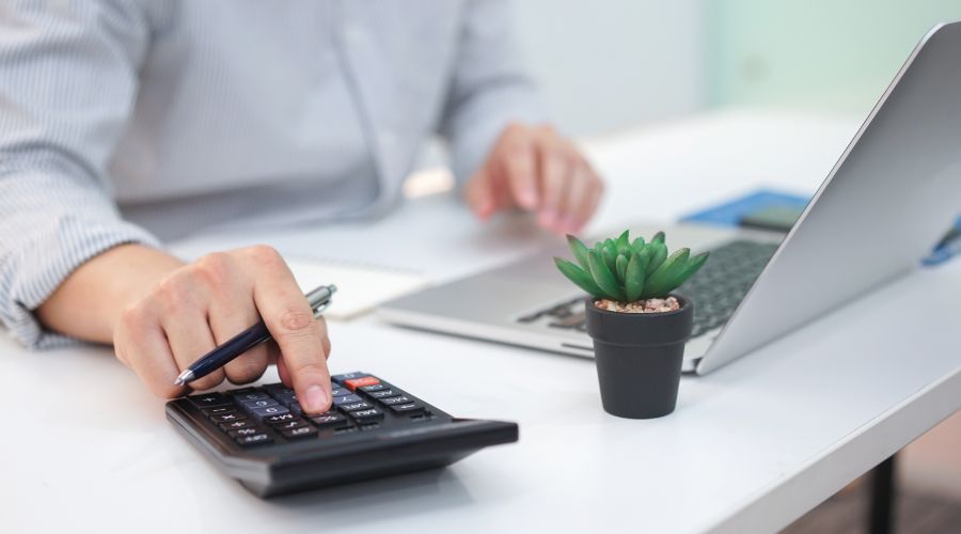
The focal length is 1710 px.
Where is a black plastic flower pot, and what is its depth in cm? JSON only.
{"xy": [640, 358], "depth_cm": 98.2}
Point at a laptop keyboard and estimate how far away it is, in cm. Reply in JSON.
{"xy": [700, 289], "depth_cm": 121.2}
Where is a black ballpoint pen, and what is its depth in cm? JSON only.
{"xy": [249, 341], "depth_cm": 101.2}
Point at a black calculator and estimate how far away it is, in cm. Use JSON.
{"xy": [330, 436], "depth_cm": 90.0}
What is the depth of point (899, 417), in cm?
99.8
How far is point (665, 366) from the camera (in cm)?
98.5
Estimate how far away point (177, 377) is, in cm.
101.5
